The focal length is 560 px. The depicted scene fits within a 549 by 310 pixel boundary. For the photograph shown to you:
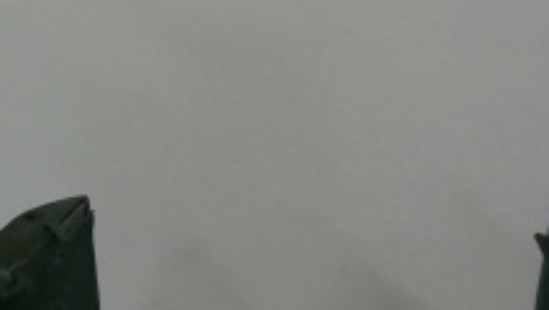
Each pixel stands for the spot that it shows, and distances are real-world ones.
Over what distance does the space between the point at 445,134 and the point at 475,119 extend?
0.038 feet

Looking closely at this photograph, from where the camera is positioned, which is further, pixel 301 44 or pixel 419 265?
pixel 301 44

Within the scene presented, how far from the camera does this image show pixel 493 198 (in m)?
0.141

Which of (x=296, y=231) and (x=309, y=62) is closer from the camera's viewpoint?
(x=296, y=231)

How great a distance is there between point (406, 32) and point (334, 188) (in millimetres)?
60

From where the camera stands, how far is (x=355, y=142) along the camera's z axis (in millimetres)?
144

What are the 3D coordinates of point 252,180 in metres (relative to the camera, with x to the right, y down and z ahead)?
(-0.005, 0.006, 0.134)

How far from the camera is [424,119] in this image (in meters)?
0.151

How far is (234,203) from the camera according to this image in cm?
13.0

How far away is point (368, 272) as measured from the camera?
4.96 inches

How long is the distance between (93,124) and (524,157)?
112 millimetres

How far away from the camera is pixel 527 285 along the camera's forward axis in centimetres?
13.0

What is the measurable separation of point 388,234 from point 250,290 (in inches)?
1.42

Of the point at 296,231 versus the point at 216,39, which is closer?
the point at 296,231

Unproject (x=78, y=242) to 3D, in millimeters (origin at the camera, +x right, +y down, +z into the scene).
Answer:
(-30, 13, 85)

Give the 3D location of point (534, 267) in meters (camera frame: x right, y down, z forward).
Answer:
(0.063, 0.027, 0.133)

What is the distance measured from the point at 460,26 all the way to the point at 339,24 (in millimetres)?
38

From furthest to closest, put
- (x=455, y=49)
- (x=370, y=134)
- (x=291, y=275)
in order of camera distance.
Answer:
(x=455, y=49), (x=370, y=134), (x=291, y=275)

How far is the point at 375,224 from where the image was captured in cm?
13.3

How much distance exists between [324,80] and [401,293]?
0.061m

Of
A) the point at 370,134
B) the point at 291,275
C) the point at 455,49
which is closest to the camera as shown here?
the point at 291,275

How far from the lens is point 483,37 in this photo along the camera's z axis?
0.171 metres

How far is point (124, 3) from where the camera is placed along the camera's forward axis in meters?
0.157
